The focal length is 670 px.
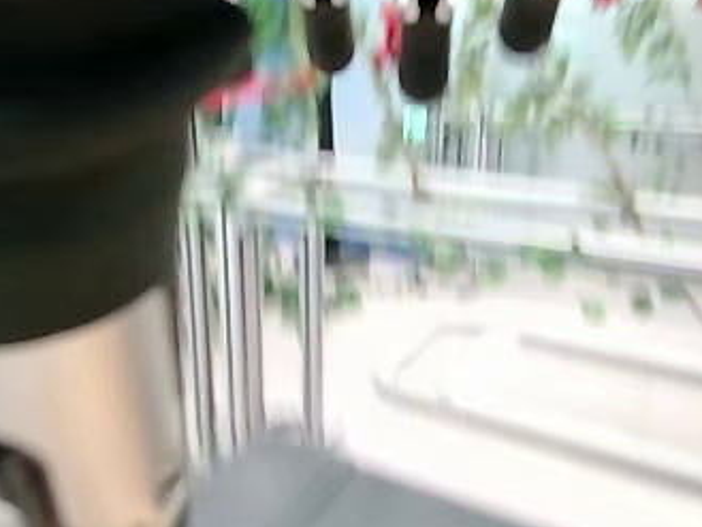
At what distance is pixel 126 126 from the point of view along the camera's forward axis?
0.06m

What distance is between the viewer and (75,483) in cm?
10.5

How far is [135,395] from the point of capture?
10.2cm

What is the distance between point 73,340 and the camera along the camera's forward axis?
9.1 centimetres

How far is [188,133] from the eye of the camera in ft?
0.26

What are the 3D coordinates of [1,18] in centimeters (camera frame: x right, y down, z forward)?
(-2.8, -2.0, 5.3)

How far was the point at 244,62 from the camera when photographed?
8.1cm

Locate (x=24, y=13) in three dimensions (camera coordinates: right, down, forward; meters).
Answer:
(-0.027, -0.021, 0.054)

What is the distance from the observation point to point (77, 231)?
7.1 centimetres

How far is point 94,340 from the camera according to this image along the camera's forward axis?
94 mm

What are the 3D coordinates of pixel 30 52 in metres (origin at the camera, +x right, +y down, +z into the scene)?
(-0.027, -0.018, 0.056)

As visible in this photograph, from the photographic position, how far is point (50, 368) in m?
0.09
